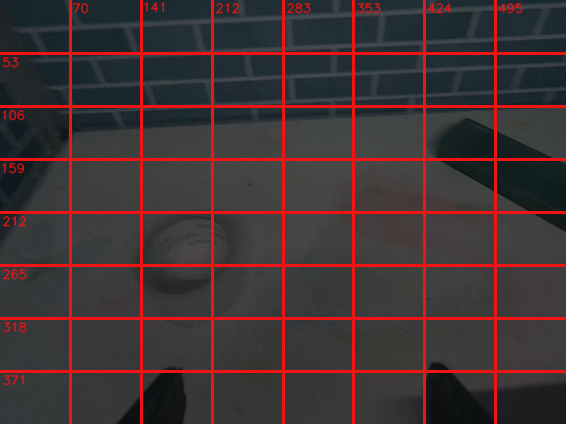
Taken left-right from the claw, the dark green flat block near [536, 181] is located twenty-seven centimetres to the right.
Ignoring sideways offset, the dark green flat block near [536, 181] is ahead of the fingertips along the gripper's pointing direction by thirty centimetres.
